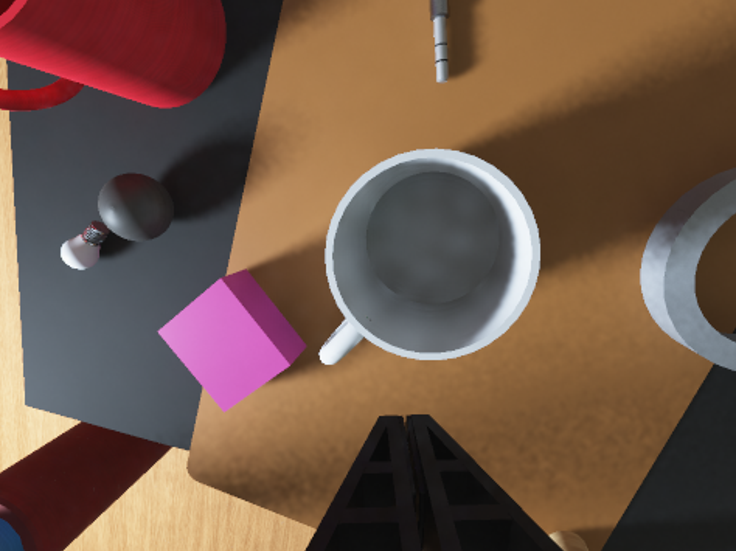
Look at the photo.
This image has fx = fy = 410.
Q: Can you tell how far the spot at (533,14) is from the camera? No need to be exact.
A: It's 22cm away.
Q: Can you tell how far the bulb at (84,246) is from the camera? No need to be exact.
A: It's 26cm away.
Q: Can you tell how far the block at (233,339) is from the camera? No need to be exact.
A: It's 24cm away.
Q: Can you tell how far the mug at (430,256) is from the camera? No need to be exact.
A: It's 24cm away.
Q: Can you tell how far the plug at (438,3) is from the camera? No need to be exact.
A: It's 21cm away.
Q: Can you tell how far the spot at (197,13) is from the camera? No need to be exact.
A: It's 21cm away.
